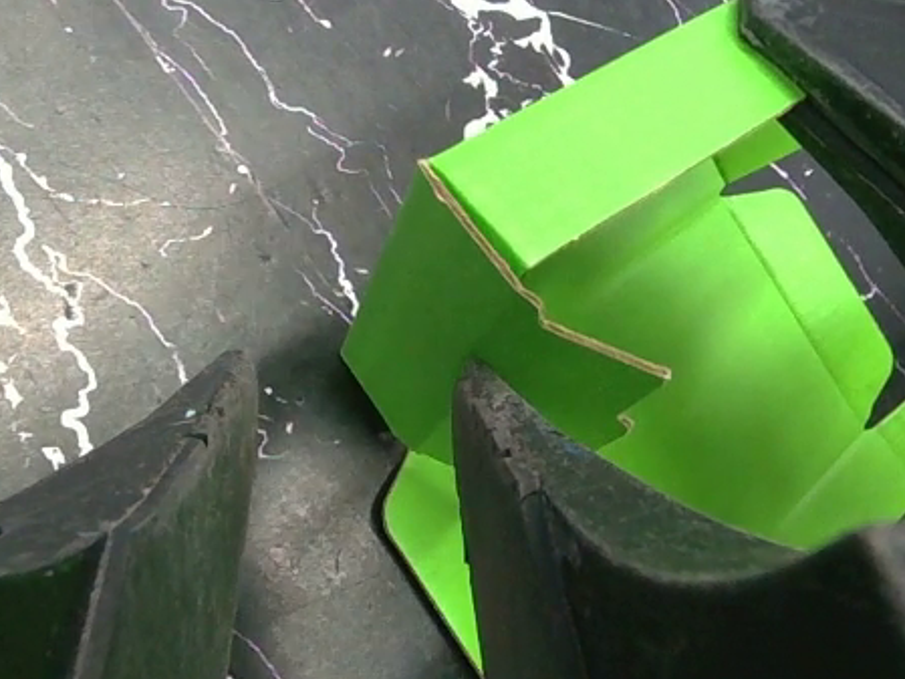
The paper box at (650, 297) - right of the hand or not? Answer yes or no.
yes
how much further does the gripper need to advance to be level with the paper box
I need it in millimetres. Just the number.
64
